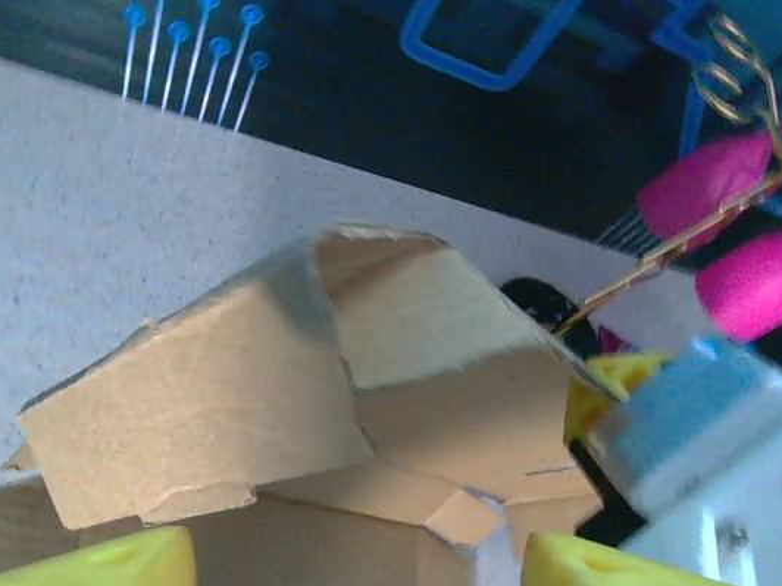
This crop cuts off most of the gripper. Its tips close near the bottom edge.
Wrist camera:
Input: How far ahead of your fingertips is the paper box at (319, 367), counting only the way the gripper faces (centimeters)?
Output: 4.4
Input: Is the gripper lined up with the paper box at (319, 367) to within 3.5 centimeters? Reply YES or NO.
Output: YES
